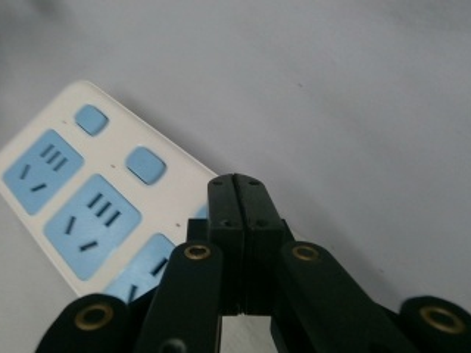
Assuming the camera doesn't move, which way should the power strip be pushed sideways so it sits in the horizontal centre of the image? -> right
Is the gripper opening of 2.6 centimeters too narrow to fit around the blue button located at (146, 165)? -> nope
